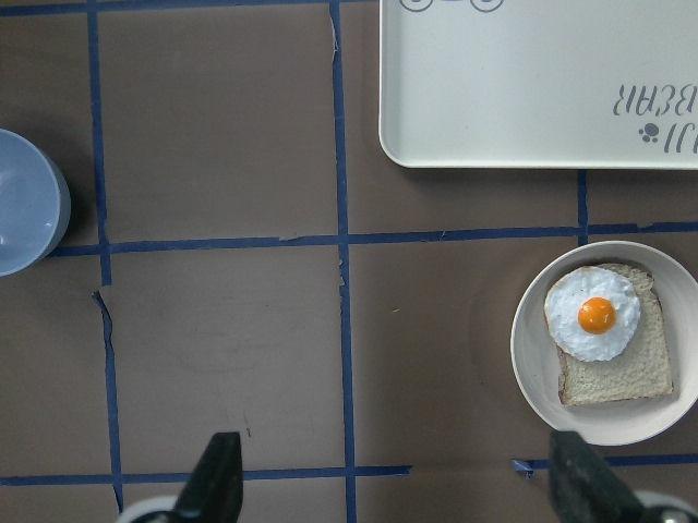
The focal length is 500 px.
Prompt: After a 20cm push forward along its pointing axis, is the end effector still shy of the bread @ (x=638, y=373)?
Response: yes

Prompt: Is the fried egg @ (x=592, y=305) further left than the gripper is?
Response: no

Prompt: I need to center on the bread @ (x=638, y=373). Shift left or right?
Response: right

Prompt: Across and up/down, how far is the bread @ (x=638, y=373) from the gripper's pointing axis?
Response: 26.9cm to the right and 8.6cm down

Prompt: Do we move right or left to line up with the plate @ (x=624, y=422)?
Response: right

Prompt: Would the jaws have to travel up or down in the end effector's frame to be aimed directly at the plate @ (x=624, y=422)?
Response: down

